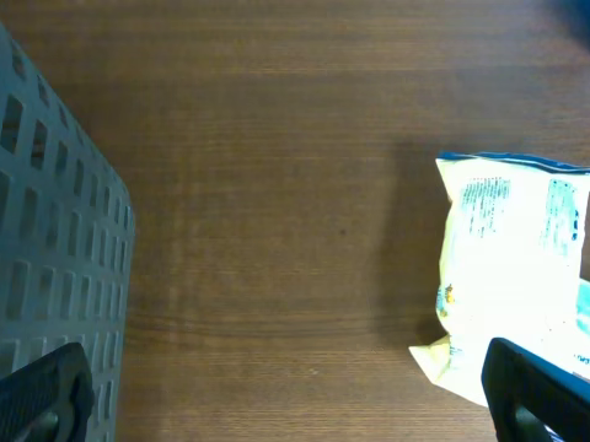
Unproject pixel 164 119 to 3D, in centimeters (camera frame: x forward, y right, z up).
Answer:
(42.0, -13.9, 10.7)

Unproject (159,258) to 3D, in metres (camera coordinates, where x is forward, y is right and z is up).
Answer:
(0.383, -0.131, -0.036)

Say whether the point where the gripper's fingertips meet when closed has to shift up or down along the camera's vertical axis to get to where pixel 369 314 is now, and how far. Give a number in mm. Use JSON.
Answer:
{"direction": "down", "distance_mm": 51}

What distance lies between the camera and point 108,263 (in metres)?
0.313

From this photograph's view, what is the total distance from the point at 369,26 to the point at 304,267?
0.277 metres

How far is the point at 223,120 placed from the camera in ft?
1.370

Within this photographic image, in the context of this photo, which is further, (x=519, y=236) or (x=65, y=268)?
(x=519, y=236)

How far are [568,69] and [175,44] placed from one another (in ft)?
1.393

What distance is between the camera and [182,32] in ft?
1.467

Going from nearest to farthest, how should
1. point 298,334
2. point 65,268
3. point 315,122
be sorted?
1. point 65,268
2. point 298,334
3. point 315,122

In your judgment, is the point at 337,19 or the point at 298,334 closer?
the point at 298,334

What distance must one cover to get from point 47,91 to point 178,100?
0.228m

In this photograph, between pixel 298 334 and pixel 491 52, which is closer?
pixel 298 334

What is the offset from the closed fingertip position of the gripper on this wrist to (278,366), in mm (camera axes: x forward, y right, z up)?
(260, -13, -96)

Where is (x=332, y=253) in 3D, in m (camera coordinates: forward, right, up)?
(0.379, 0.035, -0.031)

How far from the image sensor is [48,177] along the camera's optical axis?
0.692ft

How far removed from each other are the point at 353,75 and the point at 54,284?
0.343m

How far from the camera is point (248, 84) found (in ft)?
1.403

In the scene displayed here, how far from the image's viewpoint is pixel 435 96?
41.7 centimetres

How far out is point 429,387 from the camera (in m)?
0.347

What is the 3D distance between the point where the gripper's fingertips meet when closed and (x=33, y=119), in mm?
181

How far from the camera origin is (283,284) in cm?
37.3

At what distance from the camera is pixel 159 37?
0.446 meters

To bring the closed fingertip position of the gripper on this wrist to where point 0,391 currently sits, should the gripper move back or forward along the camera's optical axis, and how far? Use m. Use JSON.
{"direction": "back", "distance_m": 0.027}

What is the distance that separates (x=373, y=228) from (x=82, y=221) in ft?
0.813

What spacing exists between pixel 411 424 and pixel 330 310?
0.385 ft

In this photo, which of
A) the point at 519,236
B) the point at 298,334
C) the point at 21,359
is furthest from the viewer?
the point at 298,334
